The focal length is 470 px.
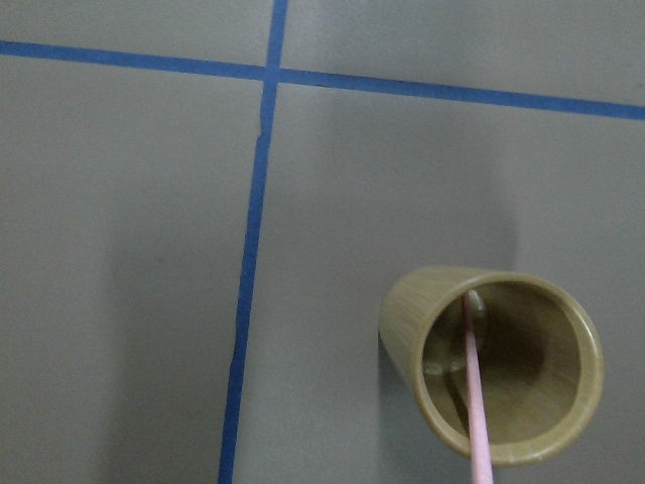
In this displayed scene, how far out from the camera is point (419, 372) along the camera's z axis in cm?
19.9

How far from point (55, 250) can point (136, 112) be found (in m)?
0.112

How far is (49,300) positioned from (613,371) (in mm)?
396

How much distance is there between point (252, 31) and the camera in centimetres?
32.8

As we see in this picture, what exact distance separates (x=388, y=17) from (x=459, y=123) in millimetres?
90

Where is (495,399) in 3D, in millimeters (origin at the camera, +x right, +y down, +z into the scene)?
(92, 86, 251)

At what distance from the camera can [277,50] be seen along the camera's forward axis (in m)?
0.327

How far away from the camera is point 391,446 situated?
1.065ft

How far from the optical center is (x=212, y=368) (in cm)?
32.5

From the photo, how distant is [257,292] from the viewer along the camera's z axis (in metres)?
0.326

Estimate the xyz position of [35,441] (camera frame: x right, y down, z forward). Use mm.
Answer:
(-201, 140, 324)

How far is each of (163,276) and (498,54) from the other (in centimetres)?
28.2

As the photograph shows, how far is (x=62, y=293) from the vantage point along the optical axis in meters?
0.325

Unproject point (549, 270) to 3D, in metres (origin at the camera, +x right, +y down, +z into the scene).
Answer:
(0.158, 0.021, 0.325)

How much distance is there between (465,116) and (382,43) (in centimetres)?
7.7

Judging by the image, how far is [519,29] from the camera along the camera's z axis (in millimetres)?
328

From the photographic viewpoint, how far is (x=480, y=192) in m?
0.326

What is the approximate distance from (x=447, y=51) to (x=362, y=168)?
10.2 cm
